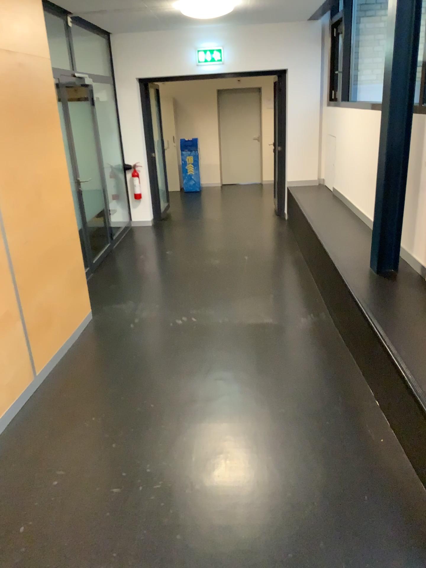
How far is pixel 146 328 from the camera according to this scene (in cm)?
382

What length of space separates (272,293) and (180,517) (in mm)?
2799

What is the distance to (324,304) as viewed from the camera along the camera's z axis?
4.13m

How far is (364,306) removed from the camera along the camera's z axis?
2885 millimetres

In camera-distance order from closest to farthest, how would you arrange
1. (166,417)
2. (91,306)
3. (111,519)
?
(111,519), (166,417), (91,306)

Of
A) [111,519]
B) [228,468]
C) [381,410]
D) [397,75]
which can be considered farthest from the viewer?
[397,75]

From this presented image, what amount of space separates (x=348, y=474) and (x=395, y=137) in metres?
2.16

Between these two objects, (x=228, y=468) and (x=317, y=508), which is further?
(x=228, y=468)

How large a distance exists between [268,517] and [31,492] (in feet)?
3.38

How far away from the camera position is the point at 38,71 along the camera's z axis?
3148mm

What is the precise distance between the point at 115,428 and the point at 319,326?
1.88m

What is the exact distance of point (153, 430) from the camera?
247cm

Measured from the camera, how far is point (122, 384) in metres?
2.98

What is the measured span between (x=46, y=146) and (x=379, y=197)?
2328 mm

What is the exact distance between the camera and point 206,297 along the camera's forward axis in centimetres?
444

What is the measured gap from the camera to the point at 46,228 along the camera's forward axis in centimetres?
318

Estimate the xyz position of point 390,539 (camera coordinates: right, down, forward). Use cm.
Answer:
(65, 96, 174)

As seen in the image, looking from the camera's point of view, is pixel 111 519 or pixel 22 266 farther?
pixel 22 266

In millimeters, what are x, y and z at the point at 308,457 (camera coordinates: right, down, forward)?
(448, 835, 2203)

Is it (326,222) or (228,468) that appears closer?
(228,468)

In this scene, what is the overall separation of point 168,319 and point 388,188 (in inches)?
78.0

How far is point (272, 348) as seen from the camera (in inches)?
133

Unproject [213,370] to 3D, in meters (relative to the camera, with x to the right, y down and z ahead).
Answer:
(0.01, 0.61, 3.10)
